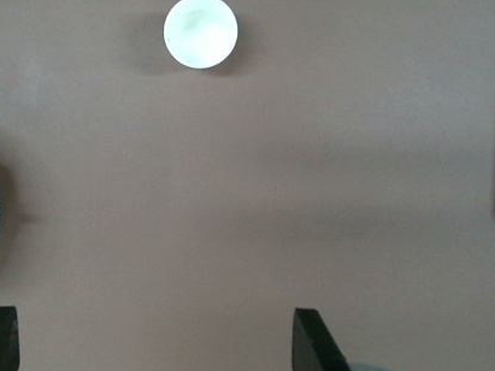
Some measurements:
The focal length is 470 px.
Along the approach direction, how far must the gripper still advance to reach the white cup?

Something like 0.375 m.

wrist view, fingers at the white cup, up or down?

Up, as the camera sees it.

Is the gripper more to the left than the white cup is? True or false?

True

